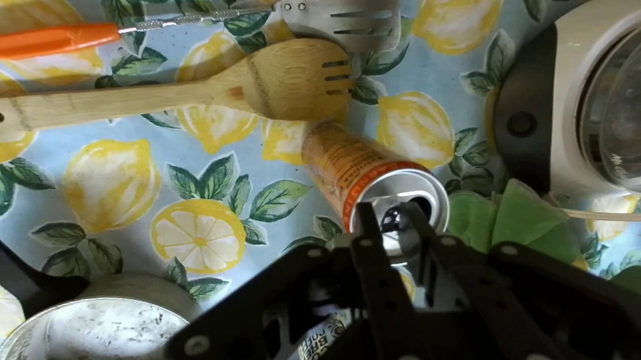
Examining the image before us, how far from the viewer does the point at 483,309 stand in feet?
0.289

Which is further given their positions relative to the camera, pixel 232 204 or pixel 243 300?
pixel 232 204

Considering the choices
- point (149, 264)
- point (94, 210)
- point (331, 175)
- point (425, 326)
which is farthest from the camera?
point (149, 264)

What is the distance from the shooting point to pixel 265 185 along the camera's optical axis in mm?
325

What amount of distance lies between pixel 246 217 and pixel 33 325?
0.180m

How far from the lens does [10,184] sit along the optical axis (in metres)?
0.281

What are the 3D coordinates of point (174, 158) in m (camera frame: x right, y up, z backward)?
(-0.122, 0.020, -0.301)

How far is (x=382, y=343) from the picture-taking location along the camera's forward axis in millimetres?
74

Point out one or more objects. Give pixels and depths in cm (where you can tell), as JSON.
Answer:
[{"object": "metal spatula", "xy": [345, 20], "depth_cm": 28.3}, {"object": "wooden fork", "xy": [295, 80], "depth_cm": 29.7}, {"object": "pot", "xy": [100, 305]}]

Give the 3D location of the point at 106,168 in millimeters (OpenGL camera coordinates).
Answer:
(-172, 12, -292)

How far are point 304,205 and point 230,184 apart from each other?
69 millimetres

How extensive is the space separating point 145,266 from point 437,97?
302mm

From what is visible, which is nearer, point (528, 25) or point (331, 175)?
point (331, 175)

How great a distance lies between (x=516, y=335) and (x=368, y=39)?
256 mm

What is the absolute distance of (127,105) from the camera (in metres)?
0.274

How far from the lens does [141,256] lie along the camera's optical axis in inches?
12.67

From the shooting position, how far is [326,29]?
28.7 cm

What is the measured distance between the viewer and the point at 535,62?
0.321 metres
